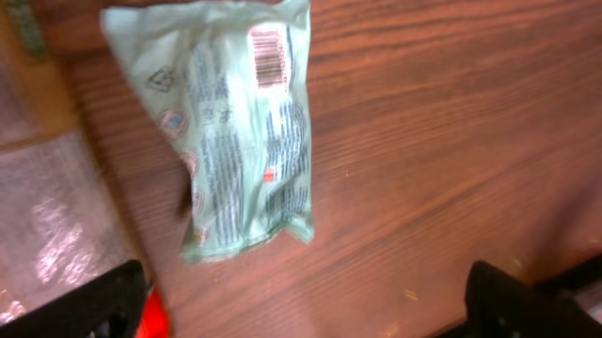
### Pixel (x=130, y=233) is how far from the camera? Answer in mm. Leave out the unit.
175

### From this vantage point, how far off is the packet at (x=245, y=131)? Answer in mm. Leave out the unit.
142

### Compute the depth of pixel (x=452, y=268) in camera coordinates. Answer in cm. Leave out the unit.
30.0

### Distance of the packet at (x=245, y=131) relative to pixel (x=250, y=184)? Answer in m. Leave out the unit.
0.027

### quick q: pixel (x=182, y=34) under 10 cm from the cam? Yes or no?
no

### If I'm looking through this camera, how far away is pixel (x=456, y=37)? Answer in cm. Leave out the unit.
18.6

